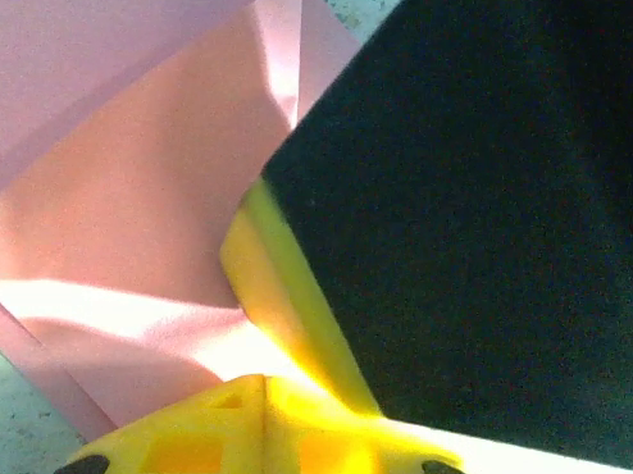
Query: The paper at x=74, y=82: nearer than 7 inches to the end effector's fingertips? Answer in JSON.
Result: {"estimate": true}
